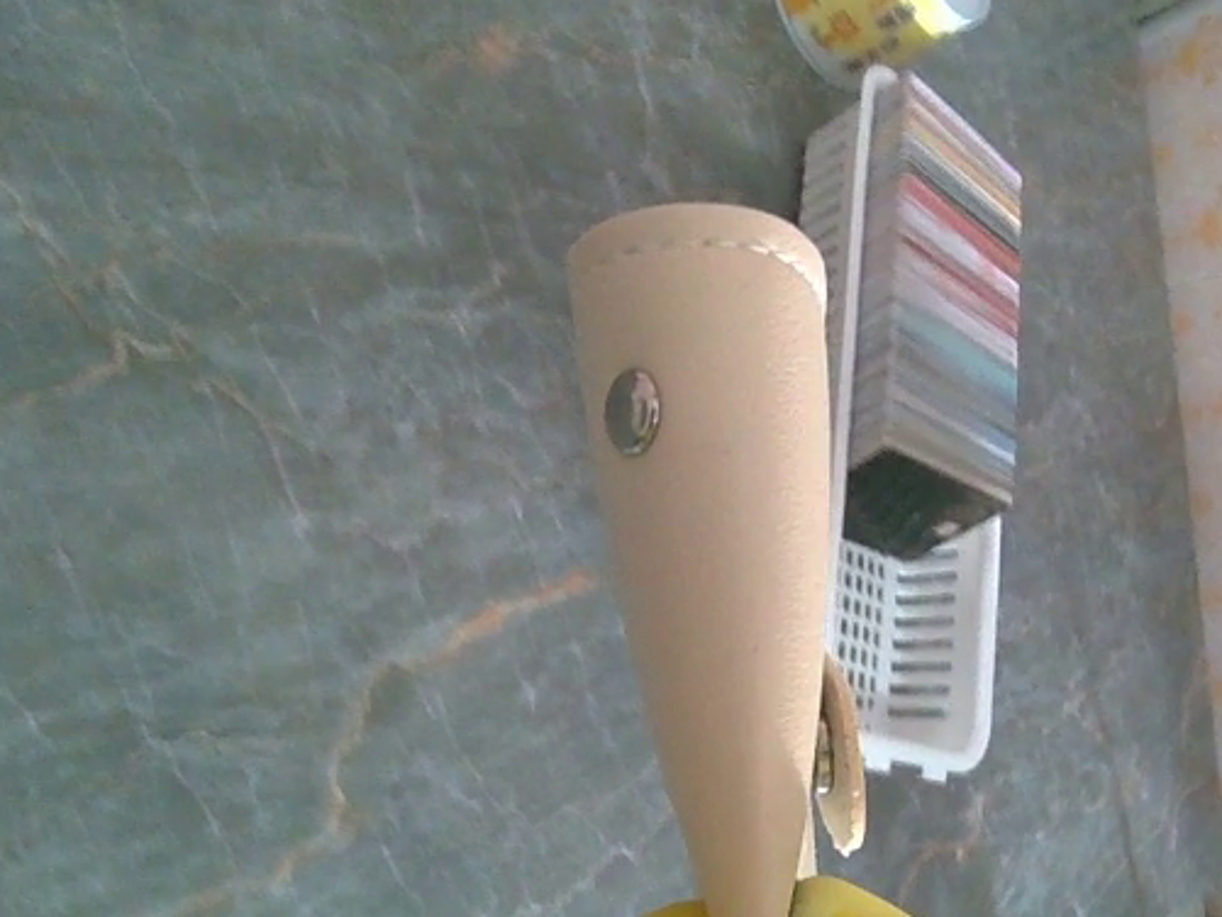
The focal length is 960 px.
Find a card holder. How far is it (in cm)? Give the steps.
Location: (720, 562)
Opposite edges: (625, 612), (828, 603)
Size in the image = √((828 - 625)² + (612 - 603)²) = 203 px
Physical size ≈ 1.7 cm
Distance from the camera = focal length × physical size / size in the image = 960 × 1.7 / 203 = 8.0 cm
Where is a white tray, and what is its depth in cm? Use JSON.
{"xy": [925, 696], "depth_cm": 39.4}
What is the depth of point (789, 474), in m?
0.077
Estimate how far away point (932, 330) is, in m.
0.355
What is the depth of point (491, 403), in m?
0.282
